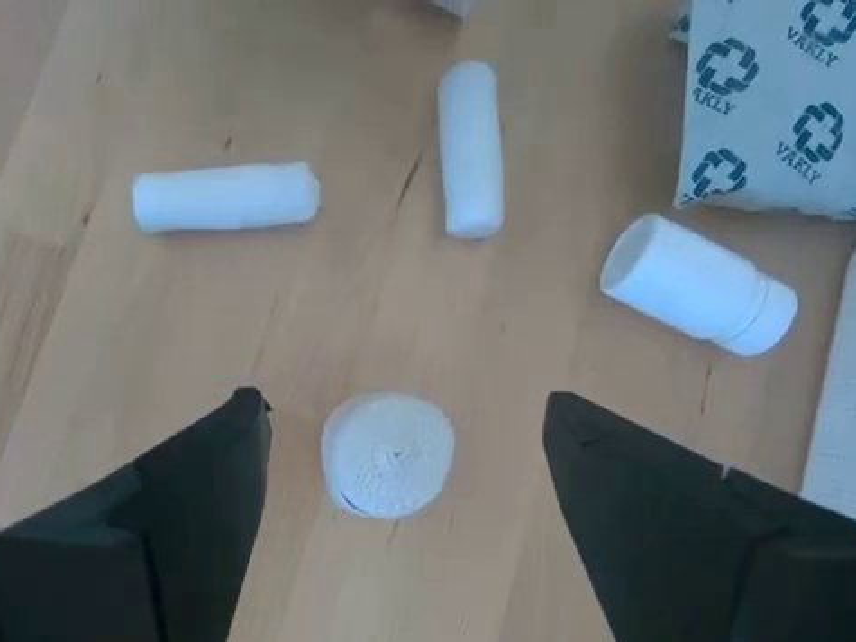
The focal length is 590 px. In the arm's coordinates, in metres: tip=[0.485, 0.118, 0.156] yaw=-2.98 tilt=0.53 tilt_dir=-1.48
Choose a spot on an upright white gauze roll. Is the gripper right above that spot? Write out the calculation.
Upright white gauze roll: pixel (388, 457)
Going straight down, the gripper lands at: (368, 425)
Gap right in the image ≈ 0.007 m
Gap up in the image ≈ -0.011 m
Image right, in the arm's axes = (cos(yaw), sin(yaw)) = (cos(-2.98), sin(-2.98)) = (-0.987, -0.161)
Image up, in the arm's axes = (-sin(yaw), cos(yaw)) = (0.161, -0.987)
Move = gap right × image right + gap up × image up = 0.007 × (-0.987, -0.161) + (-0.011) × (0.161, -0.987) = (-0.009, 0.010) m
New position = tip + move = (0.485, 0.118) + (-0.009, 0.010) = (0.476, 0.128) m
Length of the move = √((-0.009)² + 0.010²) = 0.013 m
Lined up (within 0.02 m)? 0.013 < 0.02, so yes
